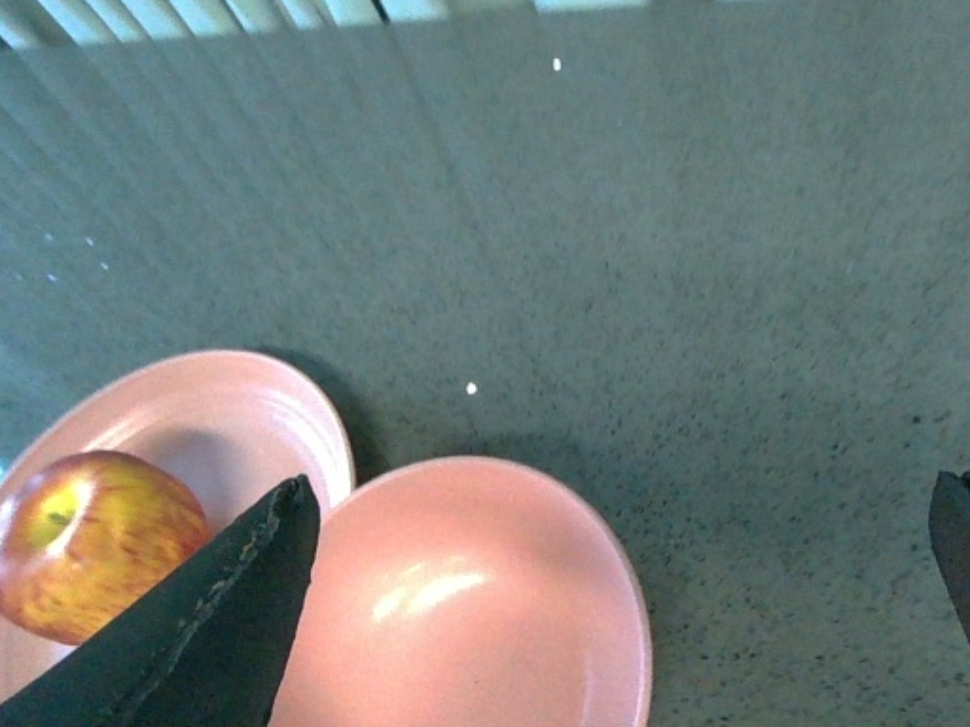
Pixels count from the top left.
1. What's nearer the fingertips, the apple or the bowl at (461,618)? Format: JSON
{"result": "bowl"}
